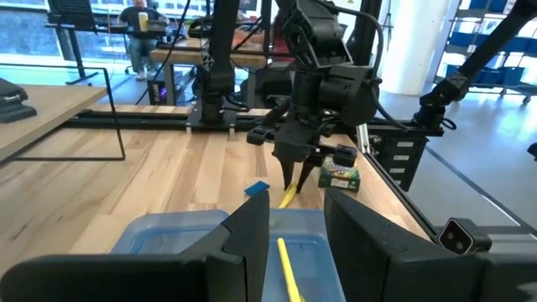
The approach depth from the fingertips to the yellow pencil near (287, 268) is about 16.4 cm.
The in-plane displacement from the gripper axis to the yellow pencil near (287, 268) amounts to 0.9 cm to the right and 18.7 cm down.
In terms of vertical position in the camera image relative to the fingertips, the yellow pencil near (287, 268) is further down.
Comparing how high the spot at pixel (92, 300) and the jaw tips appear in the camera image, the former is lower.
